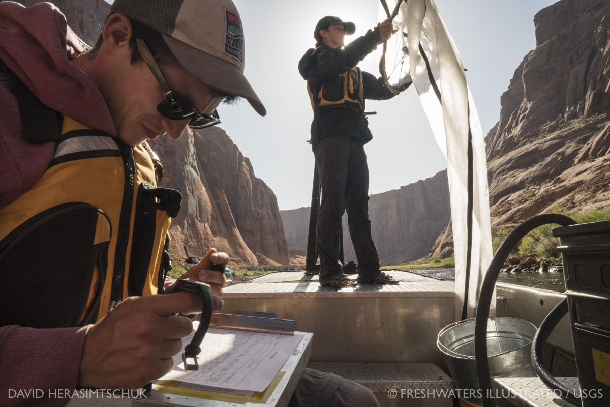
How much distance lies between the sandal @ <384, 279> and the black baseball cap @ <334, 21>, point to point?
1.74 metres

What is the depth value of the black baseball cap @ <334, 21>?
2.48 metres

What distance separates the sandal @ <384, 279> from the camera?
2.04 metres

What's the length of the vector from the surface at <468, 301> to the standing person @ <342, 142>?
1.19 metres

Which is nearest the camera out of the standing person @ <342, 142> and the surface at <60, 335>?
the surface at <60, 335>

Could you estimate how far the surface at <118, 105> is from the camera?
1.02 metres

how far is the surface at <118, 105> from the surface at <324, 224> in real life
1.41 metres

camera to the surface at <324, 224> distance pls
2.21 metres

